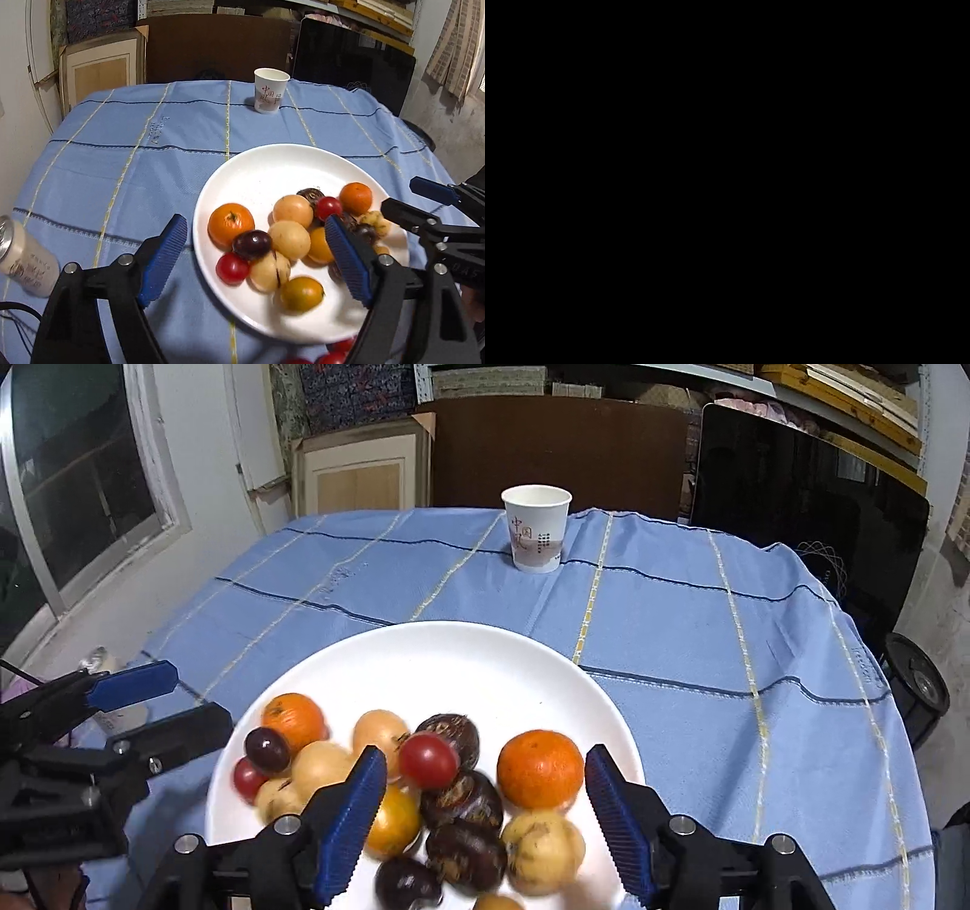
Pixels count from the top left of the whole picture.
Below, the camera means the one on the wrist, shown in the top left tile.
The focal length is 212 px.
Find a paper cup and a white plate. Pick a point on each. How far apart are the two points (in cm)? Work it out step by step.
Paper cup: at (270, 94), depth ≈ 40.4 cm
White plate: at (258, 172), depth ≈ 28.0 cm
Offset across the image ≈ 15.1 cm
Depth offset = 40.4 - 28.0 = 12.4 cm
Straight-line distance = √(offset across the image² + depth offset²) = √(15.1² + 12.4²) = 19.5 cm
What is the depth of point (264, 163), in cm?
28.8
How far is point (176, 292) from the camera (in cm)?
16.9
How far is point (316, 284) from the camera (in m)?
0.155
